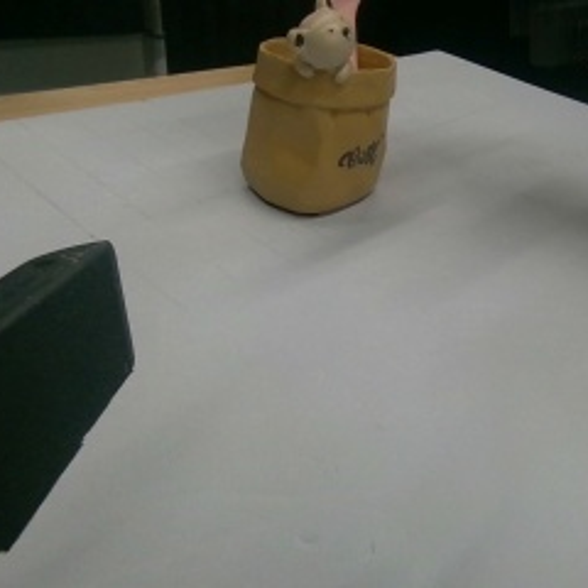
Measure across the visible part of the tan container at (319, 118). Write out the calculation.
Physical size ≈ 7.1 cm
Edges: (306, 211), (324, 73)
Size in the image = √((324 - 306)² + (211 - 73)²) = 139 px
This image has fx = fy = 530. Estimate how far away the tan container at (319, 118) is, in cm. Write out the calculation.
Distance from the camera = focal length × physical size / size in the image = 530 × 7.1 / 139 = 27.1 cm
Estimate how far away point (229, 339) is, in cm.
21.1
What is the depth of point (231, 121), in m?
0.39
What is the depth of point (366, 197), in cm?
32.0
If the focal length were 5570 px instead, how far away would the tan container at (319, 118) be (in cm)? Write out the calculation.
Distance from the camera = focal length × physical size / size in the image = 5570 × 7.1 / 139 = 284.5 cm
